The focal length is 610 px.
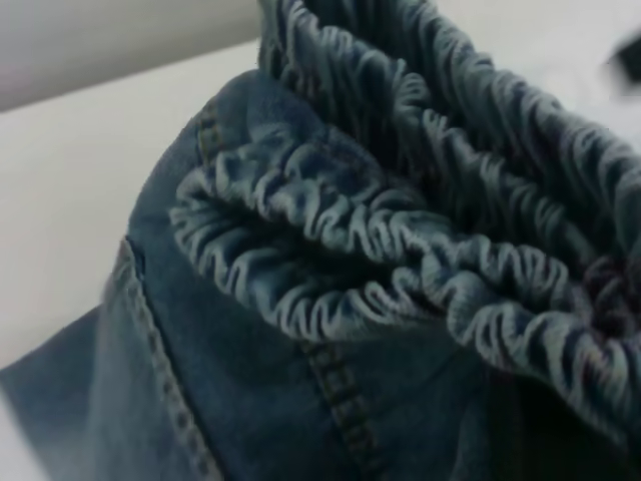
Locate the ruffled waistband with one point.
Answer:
(380, 241)

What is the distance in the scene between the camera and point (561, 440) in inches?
3.60
